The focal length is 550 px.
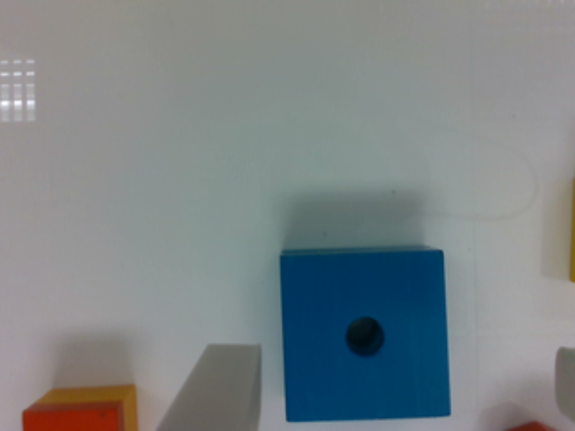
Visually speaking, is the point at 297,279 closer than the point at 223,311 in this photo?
Yes

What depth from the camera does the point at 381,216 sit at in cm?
25.9

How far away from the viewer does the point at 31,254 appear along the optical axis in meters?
0.259

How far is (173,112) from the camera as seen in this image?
0.258m

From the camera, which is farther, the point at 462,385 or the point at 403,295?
the point at 462,385

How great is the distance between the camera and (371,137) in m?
0.258

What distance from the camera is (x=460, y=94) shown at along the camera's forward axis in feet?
0.847

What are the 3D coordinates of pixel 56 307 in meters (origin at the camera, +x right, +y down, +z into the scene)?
(-0.108, 0.044, 0.260)

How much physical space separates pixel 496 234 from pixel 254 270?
11.5cm

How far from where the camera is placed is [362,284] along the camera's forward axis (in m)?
0.232

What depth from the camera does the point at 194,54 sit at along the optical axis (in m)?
0.257

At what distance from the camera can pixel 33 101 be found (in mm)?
257

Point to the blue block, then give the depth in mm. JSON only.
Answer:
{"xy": [365, 334], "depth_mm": 248}

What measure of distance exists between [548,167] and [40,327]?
0.816 feet

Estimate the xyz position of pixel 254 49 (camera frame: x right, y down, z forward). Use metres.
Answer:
(-0.016, -0.077, 0.257)

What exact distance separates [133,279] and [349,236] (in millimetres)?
103

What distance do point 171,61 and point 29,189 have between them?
3.49 inches
